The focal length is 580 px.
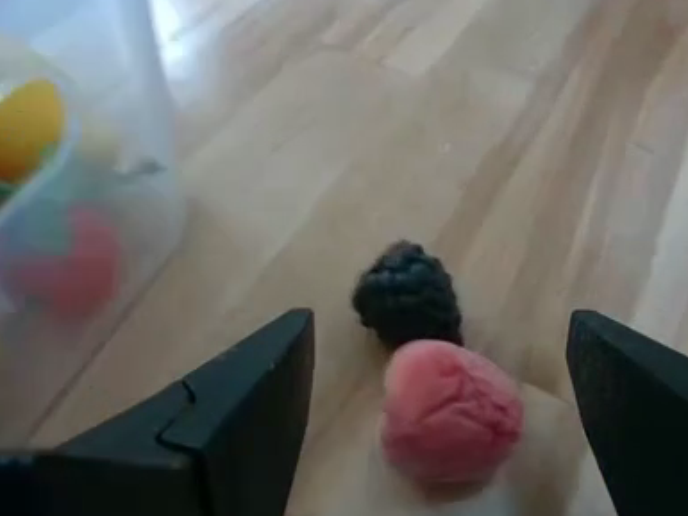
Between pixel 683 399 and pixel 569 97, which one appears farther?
pixel 569 97

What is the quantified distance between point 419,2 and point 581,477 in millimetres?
171

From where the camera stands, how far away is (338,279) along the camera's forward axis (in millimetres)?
139

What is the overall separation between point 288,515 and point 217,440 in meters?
0.056

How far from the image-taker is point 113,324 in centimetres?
13.7

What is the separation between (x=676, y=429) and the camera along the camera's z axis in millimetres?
70

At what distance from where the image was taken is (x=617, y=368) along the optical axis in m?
0.083

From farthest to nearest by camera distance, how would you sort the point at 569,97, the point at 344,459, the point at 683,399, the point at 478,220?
the point at 569,97
the point at 478,220
the point at 344,459
the point at 683,399

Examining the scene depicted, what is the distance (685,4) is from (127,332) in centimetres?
22.3

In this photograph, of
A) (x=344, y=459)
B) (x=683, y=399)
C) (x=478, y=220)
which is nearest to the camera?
(x=683, y=399)

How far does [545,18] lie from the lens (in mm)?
201

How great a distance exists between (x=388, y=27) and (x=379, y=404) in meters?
0.137

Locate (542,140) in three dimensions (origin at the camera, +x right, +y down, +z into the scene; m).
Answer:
(0.058, -0.035, 0.164)

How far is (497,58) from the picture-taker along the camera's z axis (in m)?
0.188

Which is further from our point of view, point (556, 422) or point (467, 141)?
point (467, 141)

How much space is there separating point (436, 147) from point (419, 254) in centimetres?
5.1

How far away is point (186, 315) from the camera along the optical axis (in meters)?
0.136

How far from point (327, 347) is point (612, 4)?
0.173 m

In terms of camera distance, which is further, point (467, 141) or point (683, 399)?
point (467, 141)

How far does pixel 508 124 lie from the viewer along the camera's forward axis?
0.169 m

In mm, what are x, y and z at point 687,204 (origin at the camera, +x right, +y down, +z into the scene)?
(93, -14, 148)

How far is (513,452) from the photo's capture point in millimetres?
113

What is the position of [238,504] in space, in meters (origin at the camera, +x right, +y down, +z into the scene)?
(-0.012, 0.029, 0.070)
